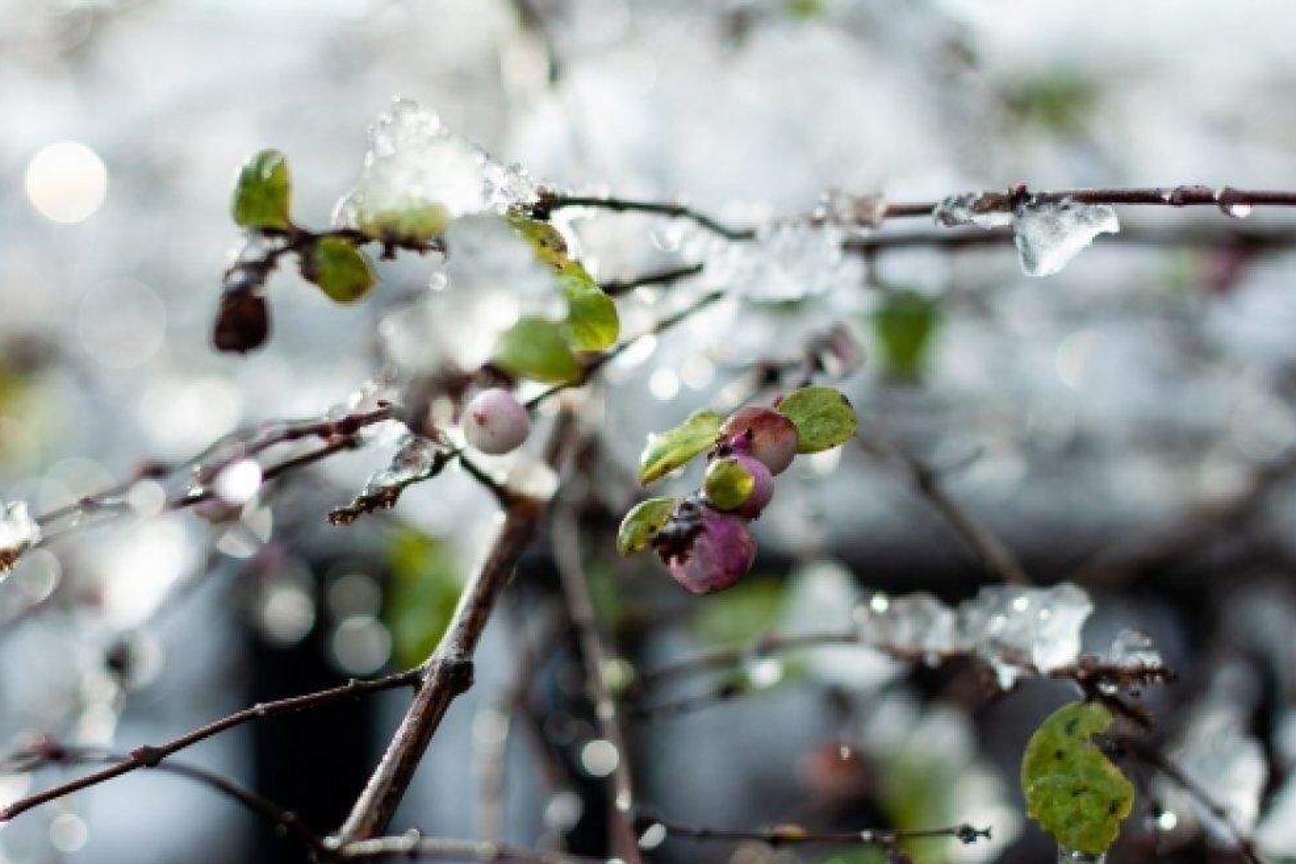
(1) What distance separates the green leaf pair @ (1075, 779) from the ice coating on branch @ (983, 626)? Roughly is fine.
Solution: 0.04 m
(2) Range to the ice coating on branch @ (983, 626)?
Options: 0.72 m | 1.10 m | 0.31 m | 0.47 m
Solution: 0.31 m
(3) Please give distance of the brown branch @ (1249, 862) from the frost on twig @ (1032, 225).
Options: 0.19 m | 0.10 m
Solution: 0.10 m
